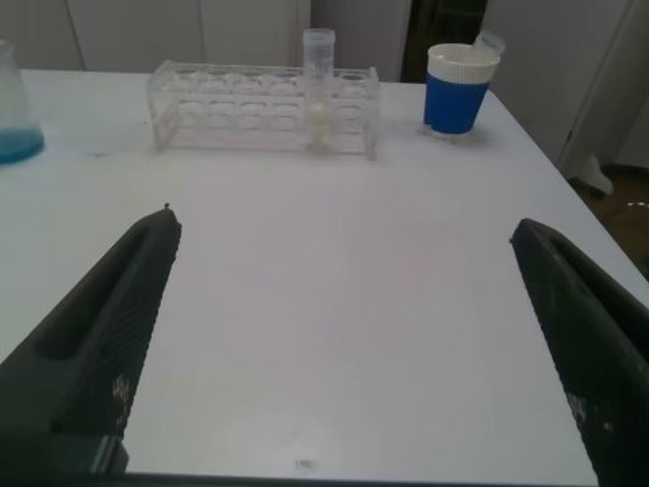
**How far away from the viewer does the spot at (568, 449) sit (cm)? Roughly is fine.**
The spot at (568, 449) sits about 25cm away.

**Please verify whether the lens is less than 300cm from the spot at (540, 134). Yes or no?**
yes

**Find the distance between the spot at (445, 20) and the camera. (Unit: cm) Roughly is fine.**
About 246cm from the camera.

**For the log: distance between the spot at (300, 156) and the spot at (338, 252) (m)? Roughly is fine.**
Straight line: 0.16m.

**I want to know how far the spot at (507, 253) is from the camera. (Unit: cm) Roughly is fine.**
That's 37cm.

